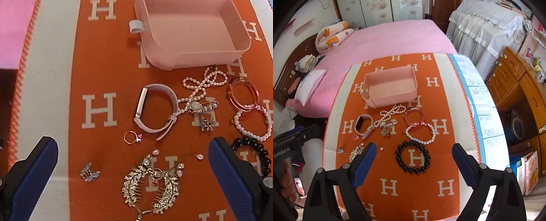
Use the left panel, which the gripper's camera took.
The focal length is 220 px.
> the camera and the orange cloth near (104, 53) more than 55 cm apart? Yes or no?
No.
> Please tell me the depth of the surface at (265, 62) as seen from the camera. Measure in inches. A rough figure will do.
14
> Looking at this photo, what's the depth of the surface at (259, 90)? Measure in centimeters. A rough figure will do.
33
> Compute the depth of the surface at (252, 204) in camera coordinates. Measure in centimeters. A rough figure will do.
7
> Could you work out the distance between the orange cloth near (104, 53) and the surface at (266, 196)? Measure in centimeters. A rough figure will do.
28
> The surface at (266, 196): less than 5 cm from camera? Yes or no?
No.
